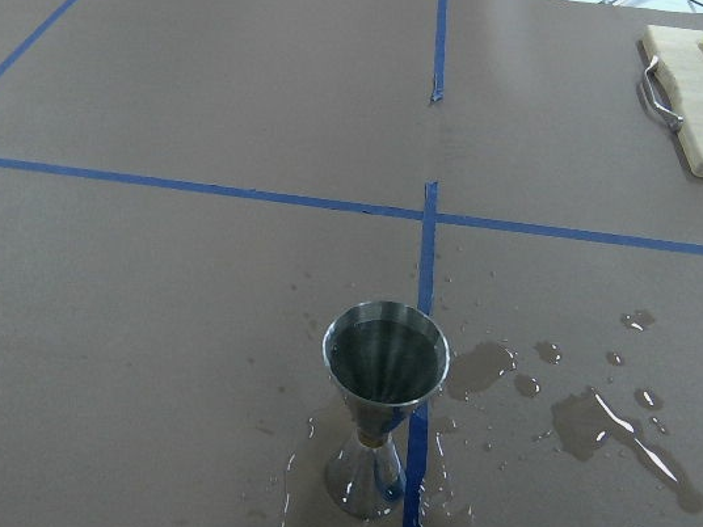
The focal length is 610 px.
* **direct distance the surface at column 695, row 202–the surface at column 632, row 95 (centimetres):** 15.3
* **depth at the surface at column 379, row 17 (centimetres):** 67.3
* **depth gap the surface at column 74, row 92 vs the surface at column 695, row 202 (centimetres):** 7.6
